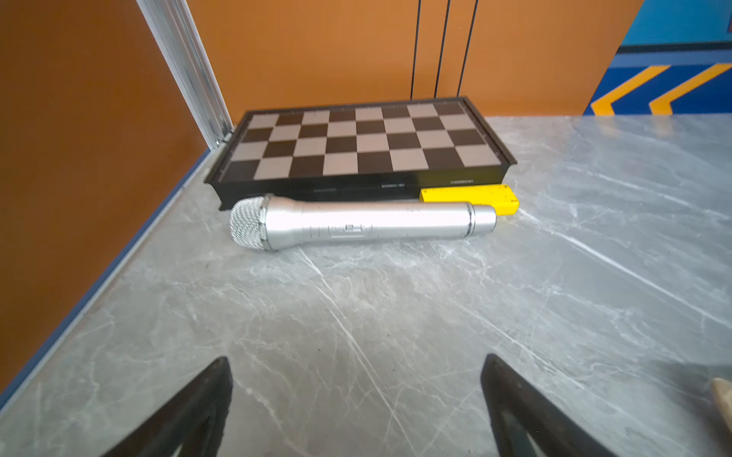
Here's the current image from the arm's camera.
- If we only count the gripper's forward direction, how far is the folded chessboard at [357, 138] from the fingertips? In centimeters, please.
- 25.0 cm
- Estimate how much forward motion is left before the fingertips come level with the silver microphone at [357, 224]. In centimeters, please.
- 13.5 cm
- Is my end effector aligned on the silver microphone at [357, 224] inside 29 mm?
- yep
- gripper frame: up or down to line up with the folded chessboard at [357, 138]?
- up
